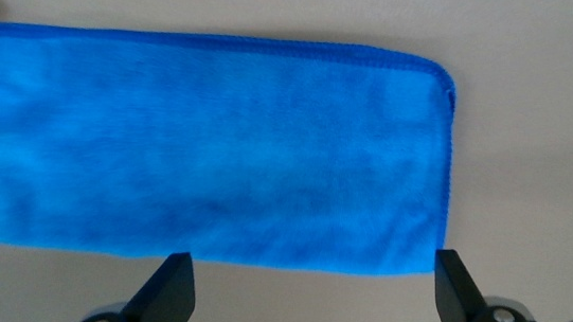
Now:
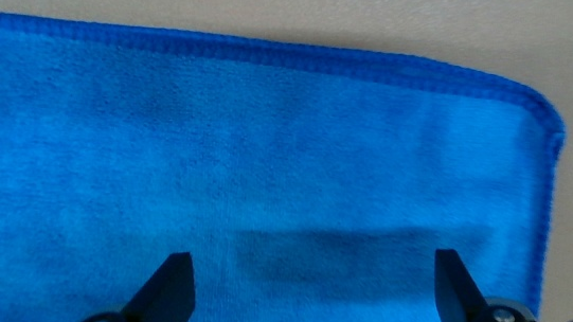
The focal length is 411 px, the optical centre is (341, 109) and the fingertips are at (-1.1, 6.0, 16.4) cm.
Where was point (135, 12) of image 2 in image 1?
[185, 22]
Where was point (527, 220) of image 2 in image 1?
[440, 147]
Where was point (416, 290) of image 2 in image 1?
[371, 195]
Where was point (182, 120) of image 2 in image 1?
[219, 91]
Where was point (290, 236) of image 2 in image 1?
[289, 162]
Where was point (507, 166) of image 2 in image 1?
[425, 113]
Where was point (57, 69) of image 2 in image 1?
[141, 62]
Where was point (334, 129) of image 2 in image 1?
[313, 93]
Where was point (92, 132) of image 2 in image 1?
[163, 101]
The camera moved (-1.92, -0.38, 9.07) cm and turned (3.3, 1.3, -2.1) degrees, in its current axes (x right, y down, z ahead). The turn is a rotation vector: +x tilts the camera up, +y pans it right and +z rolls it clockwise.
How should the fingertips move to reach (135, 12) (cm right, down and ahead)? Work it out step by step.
Match in image 1: (185, 22)
Lens distortion: small
Without the rotation = (185, 22) rotated by (-3.3, -1.3, 2.1) degrees = (179, 40)
Disparity in x = 179 - 135 = 44 px
Pixels from centre = 179 - 341 = -162 px
Depth = (focal length * move right - pixels from centre * move ahead) / disparity = (411 * (-1.92) - (-162) * 9.07) / 44 = (-789.12 - (-1469.34)) / 44 = 680.22 / 44 = 15.5 cm
Right of the camera = (x - centre x) * depth / focal length = (135 - 341) * 15.5 / 411 = -7.8 cm
Down from the camera = (y - centre y) * depth / focal length = (12 - 109) * 15.5 / 411 = -3.7 cm
Offset = (right, down, depth) - fingertips = (-7.8, -3.7, 15.5) - (-1.1, 6.0, 16.4) = (-6.7, -9.7, -0.9) cm
Between the fingers? no
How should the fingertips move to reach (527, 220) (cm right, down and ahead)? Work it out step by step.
Match in image 1: (440, 147)
Lens distortion: small
Without the rotation = (440, 147) rotated by (-3.3, -1.3, 2.1) degrees = (429, 174)
Disparity in x = 429 - 527 = -98 px
Pixels from centre = 429 - 341 = 88 px
Depth = (focal length * move right - pixels from centre * move ahead) / disparity = (411 * (-1.92) - 88 * 9.07) / (-98) = (-789.12 - 798.16) / (-98) = -1587.28 / (-98) = 16.2 cm
Right of the camera = (x - centre x) * depth / focal length = (527 - 341) * 16.2 / 411 = 7.3 cm
Down from the camera = (y - centre y) * depth / focal length = (220 - 109) * 16.2 / 411 = 4.4 cm
Offset = (right, down, depth) - fingertips = (7.3, 4.4, 16.2) - (-1.1, 6.0, 16.4) = (8.4, -1.6, -0.2) cm
Between the fingers? no
